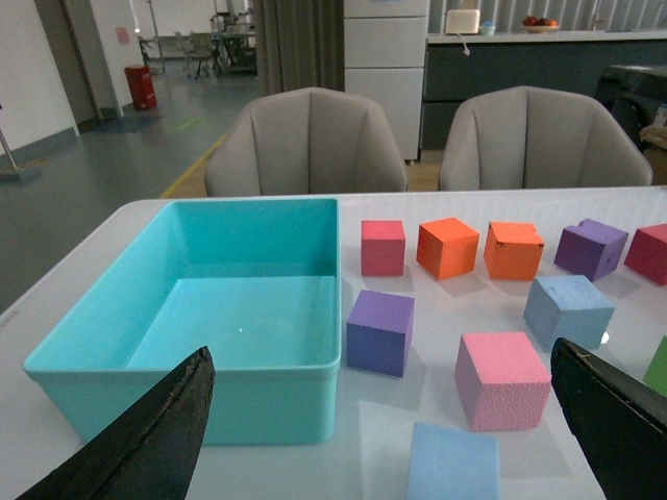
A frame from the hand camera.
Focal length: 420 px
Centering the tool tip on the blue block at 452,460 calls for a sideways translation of 7.0 cm to the right.
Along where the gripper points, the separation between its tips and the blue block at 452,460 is 9.1 cm.
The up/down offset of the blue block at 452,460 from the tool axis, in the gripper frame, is 18.4 cm down.
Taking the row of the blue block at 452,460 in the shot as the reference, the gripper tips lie above it.
